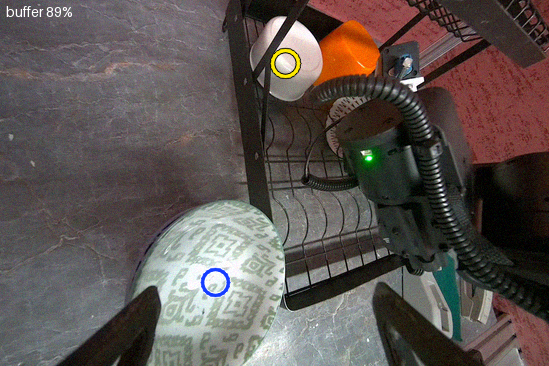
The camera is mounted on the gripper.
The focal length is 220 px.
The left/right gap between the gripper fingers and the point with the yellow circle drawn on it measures 3.0cm right.
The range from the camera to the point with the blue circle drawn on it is 18.1cm.
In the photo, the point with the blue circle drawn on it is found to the left of the gripper.
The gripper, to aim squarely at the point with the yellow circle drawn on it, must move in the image up.
